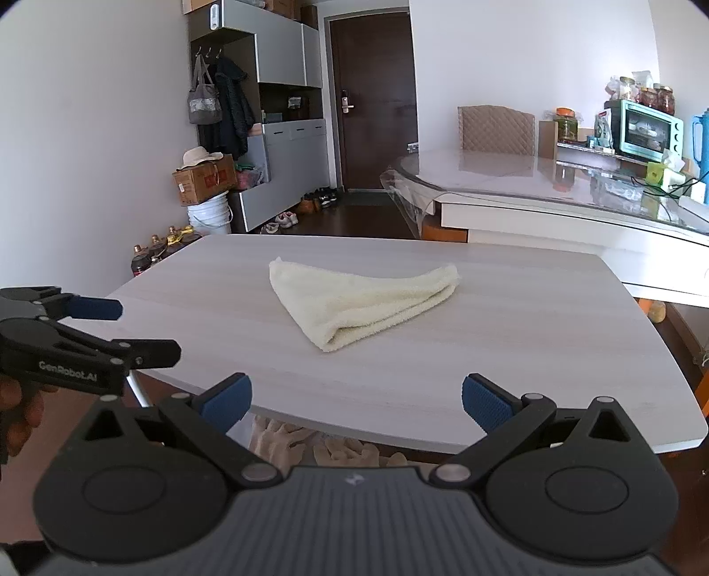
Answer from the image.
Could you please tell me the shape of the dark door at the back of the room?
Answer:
Tall and rectangular
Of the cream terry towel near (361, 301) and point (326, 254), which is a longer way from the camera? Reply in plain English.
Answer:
Point (326, 254), by depth.
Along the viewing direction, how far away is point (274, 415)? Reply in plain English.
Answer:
It's roughly 24.9cm from the lens.
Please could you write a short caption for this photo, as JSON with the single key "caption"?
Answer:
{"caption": "A cream cloth on a pale table, seen from above a black gripper"}
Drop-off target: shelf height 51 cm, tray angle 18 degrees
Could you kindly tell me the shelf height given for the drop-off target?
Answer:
51 cm
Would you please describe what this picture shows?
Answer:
A cream cloth lies loosely folded on a pale table in a home, with a black gripper in the foreground, another gripper at the left, and cabinets, a dark door and a cluttered counter behind.
